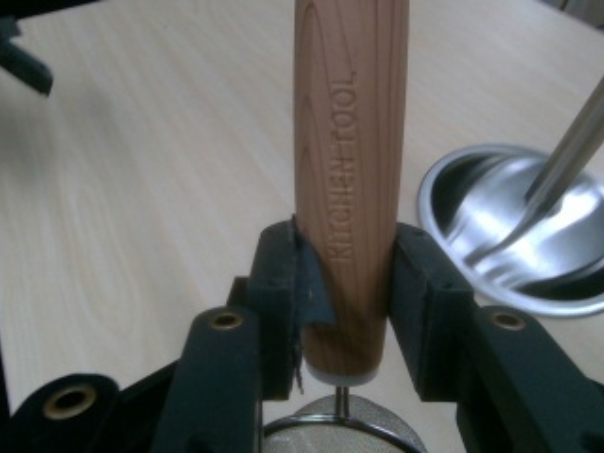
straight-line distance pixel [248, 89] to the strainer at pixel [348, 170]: 307 mm.
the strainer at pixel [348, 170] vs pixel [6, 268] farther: Pixel [6, 268].
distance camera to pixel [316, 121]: 83 mm.
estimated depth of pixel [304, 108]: 84 mm.
